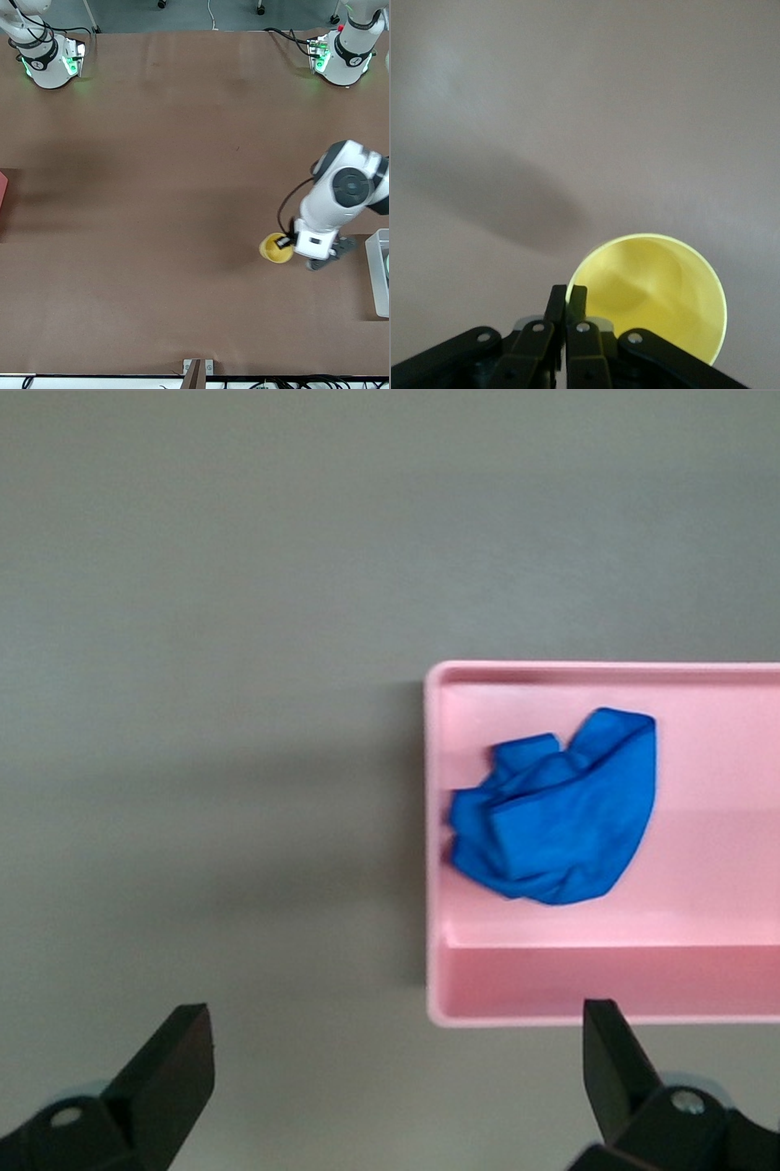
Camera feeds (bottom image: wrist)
<question>Left/right offset of the bin seen at [664, 1005] with respect to the end effector? Tell me briefly.</question>
<answer>17.2 cm to the right, more or less.</answer>
<question>how far the cloth seen at [558, 820] from gripper fingers
Tell me briefly.</question>
<answer>31.3 cm away.</answer>
<question>Would the gripper still be short of the bin seen at [664, 1005] after advancing 17 cm in the direction it points?</question>
<answer>Yes</answer>
